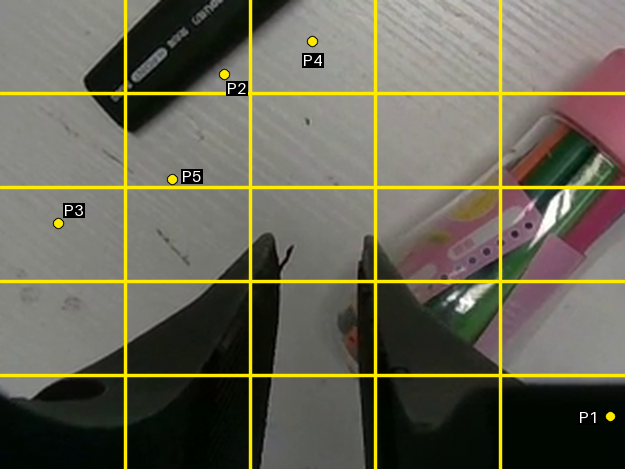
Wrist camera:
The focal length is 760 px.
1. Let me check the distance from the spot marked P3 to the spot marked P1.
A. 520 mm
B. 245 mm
B
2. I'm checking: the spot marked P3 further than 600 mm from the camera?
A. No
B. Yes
A
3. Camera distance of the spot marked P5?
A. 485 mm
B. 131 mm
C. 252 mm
C
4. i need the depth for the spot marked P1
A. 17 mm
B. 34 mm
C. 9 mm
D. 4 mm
B
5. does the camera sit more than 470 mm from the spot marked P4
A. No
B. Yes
A
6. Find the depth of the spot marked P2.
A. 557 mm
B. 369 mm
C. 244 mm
C
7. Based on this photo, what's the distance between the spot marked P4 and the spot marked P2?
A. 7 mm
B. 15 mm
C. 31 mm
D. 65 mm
C
